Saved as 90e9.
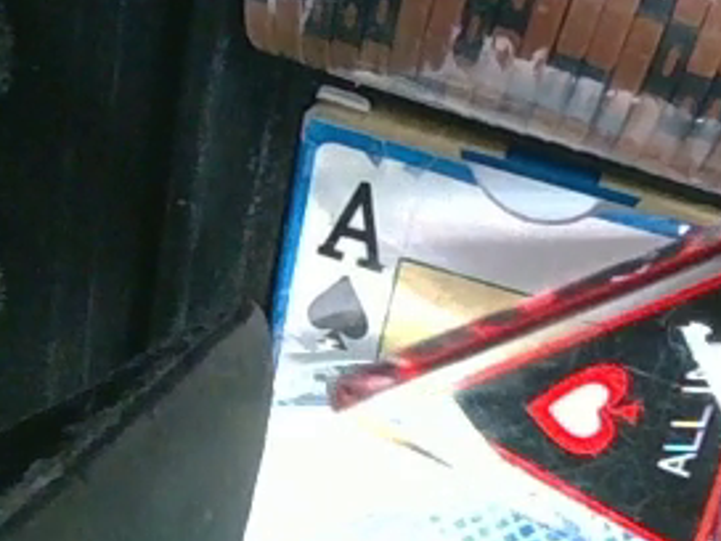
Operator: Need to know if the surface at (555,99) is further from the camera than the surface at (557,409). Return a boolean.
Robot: false
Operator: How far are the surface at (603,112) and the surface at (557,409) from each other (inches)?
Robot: I get 2.1 inches.
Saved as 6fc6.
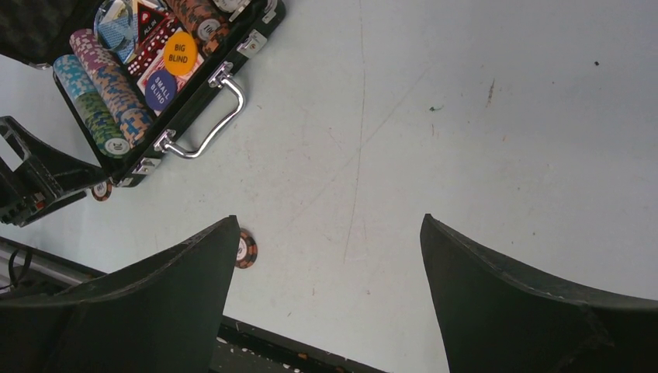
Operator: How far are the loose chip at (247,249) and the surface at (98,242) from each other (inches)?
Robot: 10.2 inches
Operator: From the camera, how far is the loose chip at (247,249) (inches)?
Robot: About 14.5 inches from the camera.
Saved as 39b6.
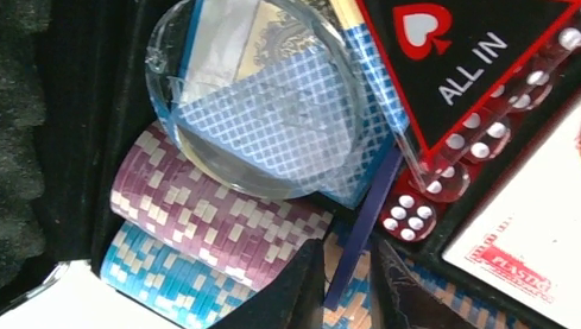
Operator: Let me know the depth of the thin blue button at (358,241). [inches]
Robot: 5.9 inches from the camera.
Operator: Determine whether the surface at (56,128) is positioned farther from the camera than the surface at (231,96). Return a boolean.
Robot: true
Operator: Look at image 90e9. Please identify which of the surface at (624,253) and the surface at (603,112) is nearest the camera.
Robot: Pretty sure it's the surface at (603,112).
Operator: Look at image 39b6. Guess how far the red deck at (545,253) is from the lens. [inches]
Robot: It's roughly 5.7 inches from the lens.
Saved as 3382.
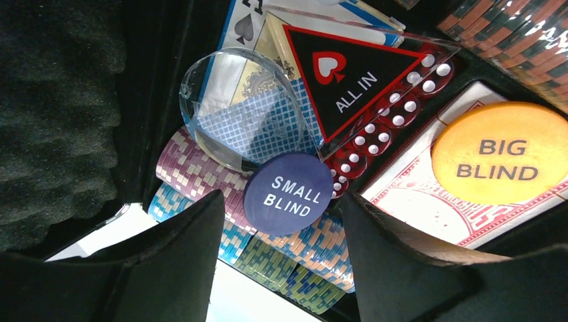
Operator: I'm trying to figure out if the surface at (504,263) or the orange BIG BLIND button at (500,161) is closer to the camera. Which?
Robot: It looks like the surface at (504,263) is nearer.
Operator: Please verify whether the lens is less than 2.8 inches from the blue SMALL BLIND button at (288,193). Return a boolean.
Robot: false
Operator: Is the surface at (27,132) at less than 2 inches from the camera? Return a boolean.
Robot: false
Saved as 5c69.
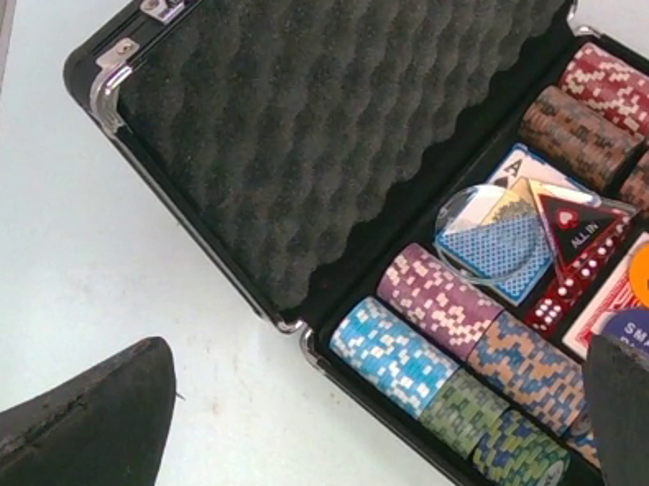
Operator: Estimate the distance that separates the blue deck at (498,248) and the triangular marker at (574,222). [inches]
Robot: ~2.0 inches
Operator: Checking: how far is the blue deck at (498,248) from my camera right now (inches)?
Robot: Close to 16.7 inches.
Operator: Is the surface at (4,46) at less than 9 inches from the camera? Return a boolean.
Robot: false
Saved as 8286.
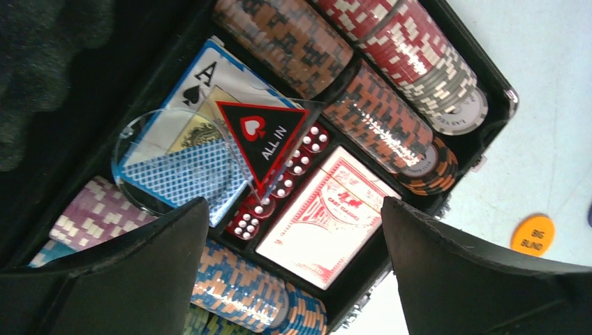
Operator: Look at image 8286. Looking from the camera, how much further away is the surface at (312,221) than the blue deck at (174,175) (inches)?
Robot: Approximately 1.5 inches.
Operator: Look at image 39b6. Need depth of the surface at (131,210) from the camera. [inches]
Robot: It's 6.8 inches away.
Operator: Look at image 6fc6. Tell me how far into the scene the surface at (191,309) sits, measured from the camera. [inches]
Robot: Around 3.8 inches.
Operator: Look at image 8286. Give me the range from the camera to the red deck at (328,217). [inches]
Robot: Close to 8.2 inches.
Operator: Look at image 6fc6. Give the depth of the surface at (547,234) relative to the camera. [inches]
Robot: 10.6 inches or so.
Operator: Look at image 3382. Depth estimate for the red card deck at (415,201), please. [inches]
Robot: 5.7 inches, roughly.
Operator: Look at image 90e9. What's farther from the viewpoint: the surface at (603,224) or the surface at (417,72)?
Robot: My answer is the surface at (603,224).
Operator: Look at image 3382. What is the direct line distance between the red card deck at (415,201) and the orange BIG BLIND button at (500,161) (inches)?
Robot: Around 1.6 inches.
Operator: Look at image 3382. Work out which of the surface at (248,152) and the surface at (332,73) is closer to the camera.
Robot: The closer one is the surface at (332,73).
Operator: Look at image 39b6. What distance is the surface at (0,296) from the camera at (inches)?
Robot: 8.2 inches.
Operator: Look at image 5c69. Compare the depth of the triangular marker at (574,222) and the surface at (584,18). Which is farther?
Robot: The surface at (584,18) is the farther one.
